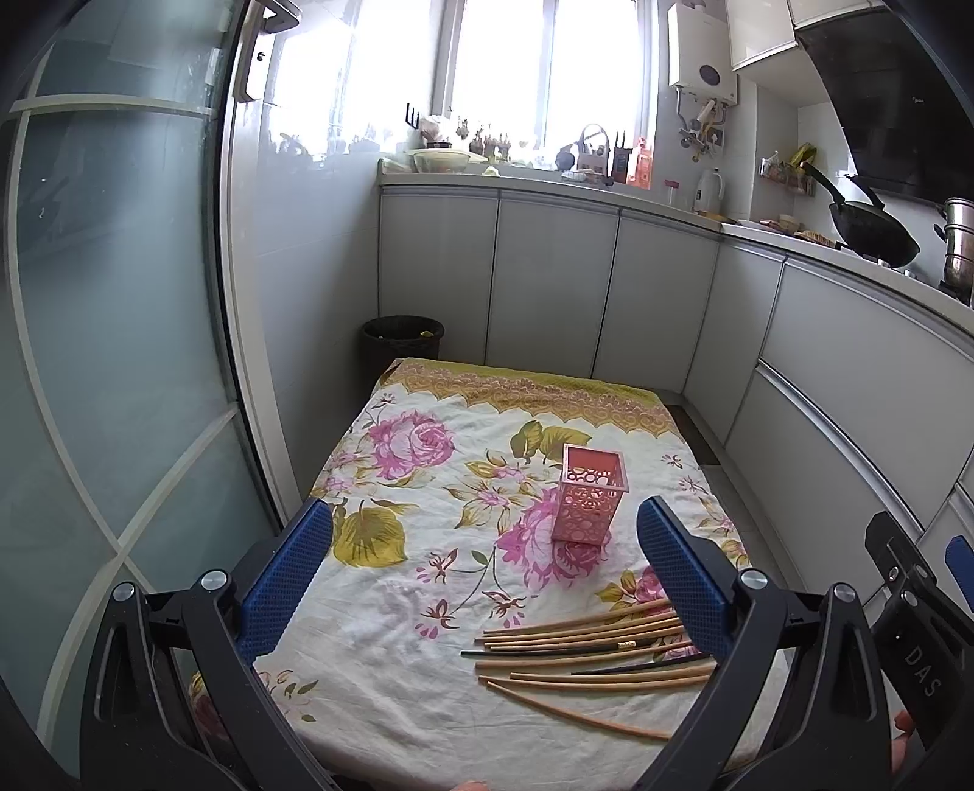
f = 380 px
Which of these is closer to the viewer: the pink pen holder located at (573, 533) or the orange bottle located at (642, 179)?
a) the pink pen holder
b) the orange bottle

a)

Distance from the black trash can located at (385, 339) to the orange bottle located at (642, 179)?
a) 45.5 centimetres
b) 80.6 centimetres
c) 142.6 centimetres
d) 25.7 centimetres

c)

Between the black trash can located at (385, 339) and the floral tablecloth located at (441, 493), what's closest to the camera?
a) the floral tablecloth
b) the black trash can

a)

